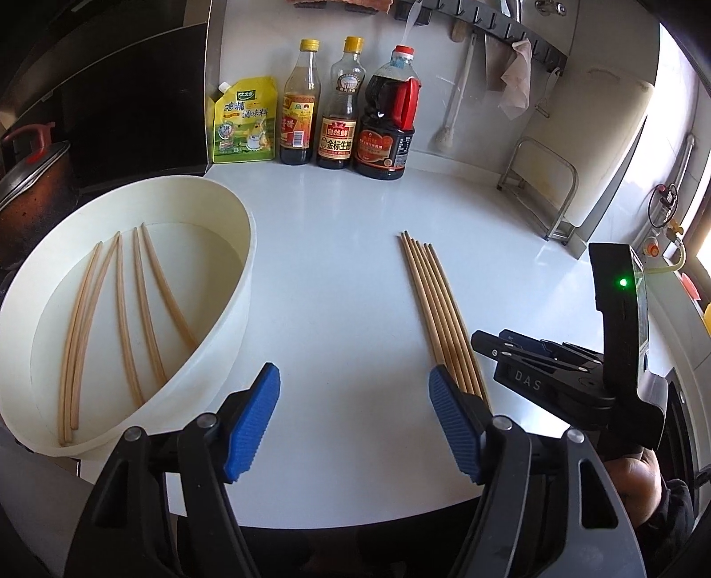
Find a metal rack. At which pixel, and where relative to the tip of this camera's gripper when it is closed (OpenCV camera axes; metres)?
(539,187), offset (0.403, -0.276, 0.326)

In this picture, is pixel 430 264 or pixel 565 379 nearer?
pixel 565 379

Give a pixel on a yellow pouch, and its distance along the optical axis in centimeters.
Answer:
[242,120], 40.7 centimeters

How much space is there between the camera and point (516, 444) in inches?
2.38

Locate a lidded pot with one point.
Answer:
(31, 178)

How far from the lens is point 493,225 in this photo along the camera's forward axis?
43.4cm

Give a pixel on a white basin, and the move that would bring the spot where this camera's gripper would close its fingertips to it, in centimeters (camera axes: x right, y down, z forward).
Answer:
(246, 276), offset (-6.2, -4.7, 1.9)

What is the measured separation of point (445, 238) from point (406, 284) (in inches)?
5.07

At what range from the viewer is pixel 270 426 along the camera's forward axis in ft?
0.555

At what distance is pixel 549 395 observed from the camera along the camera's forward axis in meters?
0.114

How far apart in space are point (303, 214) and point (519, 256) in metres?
0.341

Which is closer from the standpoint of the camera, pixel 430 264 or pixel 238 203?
pixel 238 203

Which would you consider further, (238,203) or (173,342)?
(238,203)

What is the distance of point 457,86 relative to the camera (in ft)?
1.337

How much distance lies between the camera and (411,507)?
14.3 centimetres

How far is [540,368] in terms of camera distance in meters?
0.126

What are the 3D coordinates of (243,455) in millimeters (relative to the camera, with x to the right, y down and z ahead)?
(-35, 49, 70)

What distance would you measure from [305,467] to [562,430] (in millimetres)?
244

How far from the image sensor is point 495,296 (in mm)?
302

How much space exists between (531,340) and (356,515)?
0.658 ft

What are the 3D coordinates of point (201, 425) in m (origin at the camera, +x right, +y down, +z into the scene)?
(-0.048, 0.040, 0.069)
